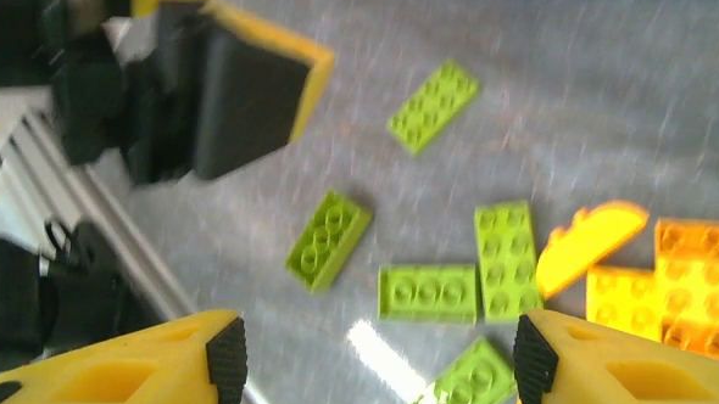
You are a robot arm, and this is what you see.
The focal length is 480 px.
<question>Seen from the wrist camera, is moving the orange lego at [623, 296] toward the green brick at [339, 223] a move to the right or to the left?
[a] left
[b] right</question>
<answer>[a] left</answer>
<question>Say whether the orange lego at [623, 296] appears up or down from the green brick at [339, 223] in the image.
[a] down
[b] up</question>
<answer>[a] down</answer>
